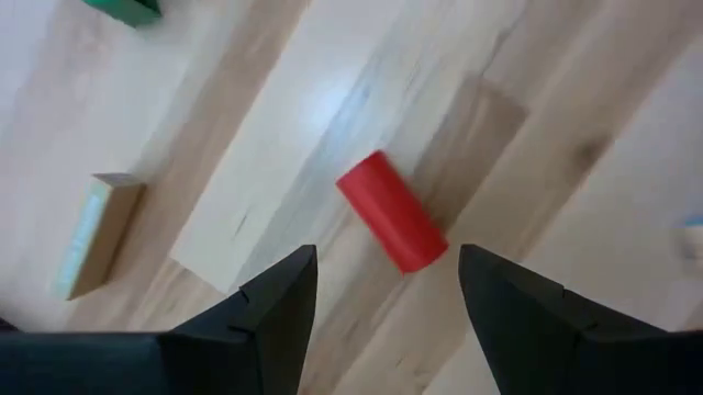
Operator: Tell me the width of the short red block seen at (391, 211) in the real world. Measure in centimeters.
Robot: 2.9cm, roughly.
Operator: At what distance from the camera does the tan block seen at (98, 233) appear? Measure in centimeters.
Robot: Somewhere near 20.2cm.
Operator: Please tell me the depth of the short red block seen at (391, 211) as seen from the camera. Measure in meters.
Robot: It's about 0.172m away.
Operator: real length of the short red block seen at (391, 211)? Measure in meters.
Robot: Roughly 0.060m at its longest.
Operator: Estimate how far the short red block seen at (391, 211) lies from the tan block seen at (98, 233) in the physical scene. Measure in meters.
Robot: Looks like 0.168m.
